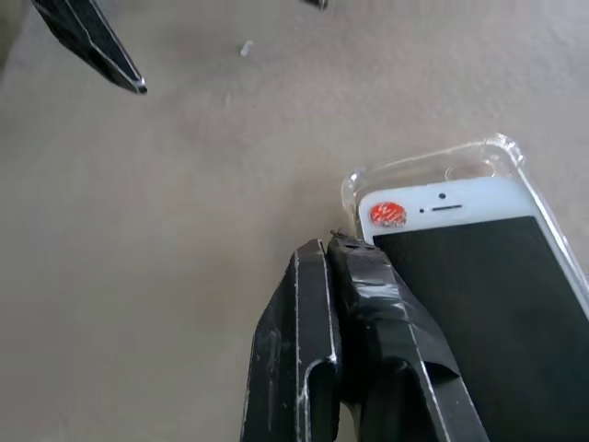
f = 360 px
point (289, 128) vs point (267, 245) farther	point (289, 128)
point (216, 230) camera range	13.4 cm
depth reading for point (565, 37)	14.7 cm
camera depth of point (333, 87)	15.8 cm
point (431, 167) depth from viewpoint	13.3 cm
